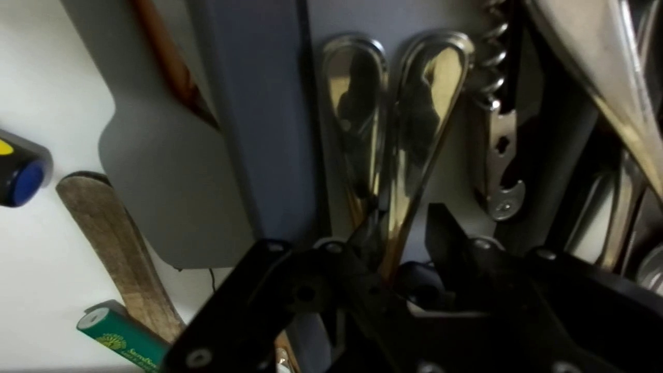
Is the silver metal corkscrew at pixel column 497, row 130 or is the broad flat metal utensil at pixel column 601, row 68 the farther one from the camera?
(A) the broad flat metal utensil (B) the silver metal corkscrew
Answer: B
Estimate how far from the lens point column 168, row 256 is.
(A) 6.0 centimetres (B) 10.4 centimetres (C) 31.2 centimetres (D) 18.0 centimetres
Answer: D
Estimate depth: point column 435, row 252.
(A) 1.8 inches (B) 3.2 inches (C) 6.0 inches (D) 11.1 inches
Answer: C
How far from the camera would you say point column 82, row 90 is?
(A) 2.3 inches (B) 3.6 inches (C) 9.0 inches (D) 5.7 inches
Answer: D
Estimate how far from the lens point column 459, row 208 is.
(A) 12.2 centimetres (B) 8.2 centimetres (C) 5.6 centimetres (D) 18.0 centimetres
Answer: D
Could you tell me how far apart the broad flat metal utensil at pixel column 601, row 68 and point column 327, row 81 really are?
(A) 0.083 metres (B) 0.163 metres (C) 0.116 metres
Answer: A
